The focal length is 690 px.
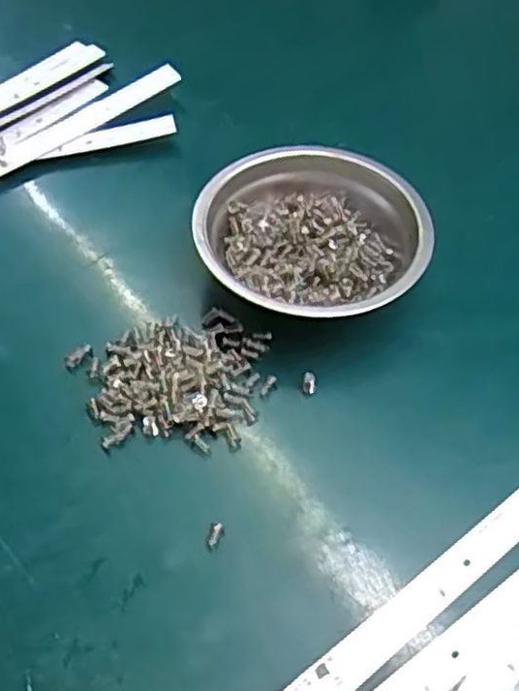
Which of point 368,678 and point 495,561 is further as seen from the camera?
point 495,561

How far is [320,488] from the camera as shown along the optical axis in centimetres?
33.4

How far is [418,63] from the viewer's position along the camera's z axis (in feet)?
3.643

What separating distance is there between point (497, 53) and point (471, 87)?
63mm

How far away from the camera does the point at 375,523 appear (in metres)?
0.321

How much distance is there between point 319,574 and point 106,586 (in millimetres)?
94

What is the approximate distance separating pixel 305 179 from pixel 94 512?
23.6cm

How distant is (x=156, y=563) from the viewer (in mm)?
308

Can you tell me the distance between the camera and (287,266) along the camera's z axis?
39.7 centimetres

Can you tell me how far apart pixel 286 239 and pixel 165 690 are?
24.8 centimetres

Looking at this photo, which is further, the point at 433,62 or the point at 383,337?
the point at 433,62

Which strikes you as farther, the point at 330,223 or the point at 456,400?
the point at 330,223

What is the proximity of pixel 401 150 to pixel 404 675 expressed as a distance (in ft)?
3.453

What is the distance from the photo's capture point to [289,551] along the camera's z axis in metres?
0.313

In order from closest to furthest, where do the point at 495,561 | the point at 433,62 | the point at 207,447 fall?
1. the point at 495,561
2. the point at 207,447
3. the point at 433,62

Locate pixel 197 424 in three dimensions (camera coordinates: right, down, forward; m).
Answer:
(-0.031, 0.040, 0.345)

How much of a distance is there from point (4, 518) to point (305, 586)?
0.469 feet

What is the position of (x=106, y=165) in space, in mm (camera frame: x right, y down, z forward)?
(-103, -121, 470)

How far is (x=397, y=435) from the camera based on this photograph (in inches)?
13.87

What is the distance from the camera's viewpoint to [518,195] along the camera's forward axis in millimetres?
1145

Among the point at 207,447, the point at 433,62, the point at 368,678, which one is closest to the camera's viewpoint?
the point at 368,678

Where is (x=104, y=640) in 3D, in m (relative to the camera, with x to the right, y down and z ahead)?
(-0.066, 0.125, 0.288)

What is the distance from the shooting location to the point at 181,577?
1.002 feet
